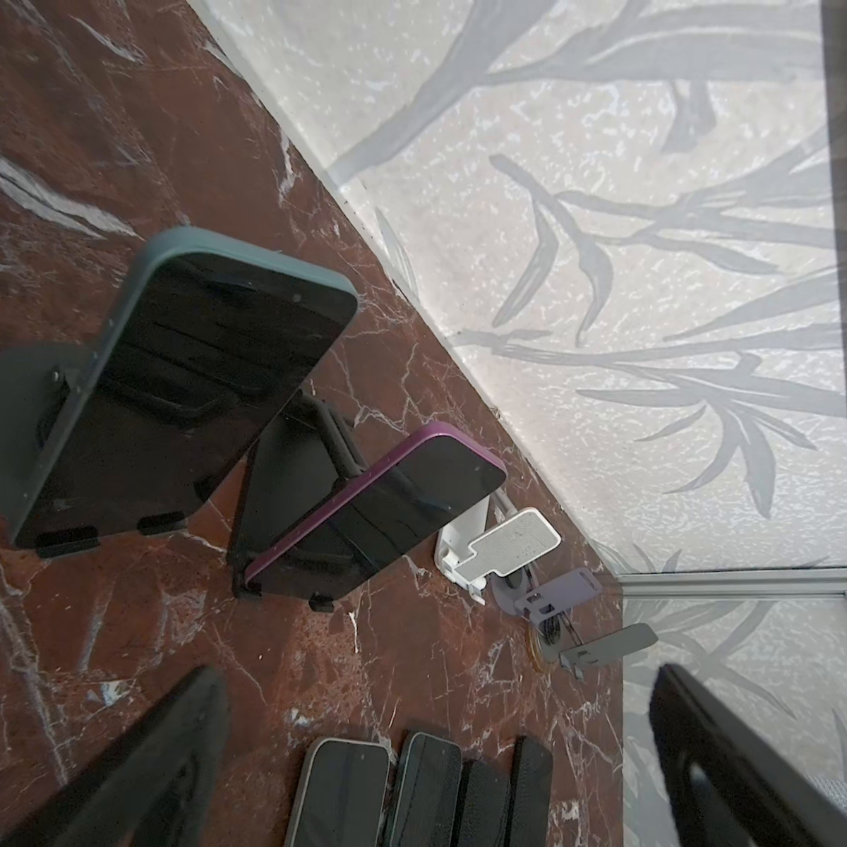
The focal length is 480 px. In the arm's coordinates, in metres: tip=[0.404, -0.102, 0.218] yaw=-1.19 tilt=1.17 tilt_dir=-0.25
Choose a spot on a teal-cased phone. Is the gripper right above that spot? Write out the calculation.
Teal-cased phone: at (174, 397)
Spot straight below the gripper: (44, 660)
Error right in the image ≈ -0.021 m (measured in the arm's xy plane; from this camera angle, the point appears right of the landing spot)
Error up in the image ≈ 0.077 m
Image right, in the arm's axes = (cos(yaw), sin(yaw)) = (cos(-1.19), sin(-1.19)) = (0.372, -0.928)
Image up, in the arm's axes = (-sin(yaw), cos(yaw)) = (0.928, 0.372)
Move = error right × image right + error up × image up = -0.021 × (0.372, -0.928) + 0.077 × (0.928, 0.372) = (0.064, 0.048) m
Goal = tip + move = (0.404, -0.102) + (0.064, 0.048) = (0.468, -0.054) m
Length of the move = √(0.064² + 0.048²) = 0.080 m
Lined up (within 0.02 m)? 0.080 ≥ 0.02, so no
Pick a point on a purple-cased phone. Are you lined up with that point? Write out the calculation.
Purple-cased phone: at (386, 506)
Spot straight below the gripper: (44, 660)
Error right in the image ≈ 0.097 m
Error up in the image ≈ 0.066 m
Image right, in the arm's axes = (cos(yaw), sin(yaw)) = (cos(-1.19), sin(-1.19)) = (0.372, -0.928)
Image up, in the arm's axes = (-sin(yaw), cos(yaw)) = (0.928, 0.372)
Move = error right × image right + error up × image up = 0.097 × (0.372, -0.928) + 0.066 × (0.928, 0.372) = (0.097, -0.065) m
Goal = tip + move = (0.404, -0.102) + (0.097, -0.065) = (0.501, -0.167) m
Length of the move = √(0.097² + (-0.065)²) = 0.117 m
Lined up (within 0.02 m)? 0.117 ≥ 0.02, so no
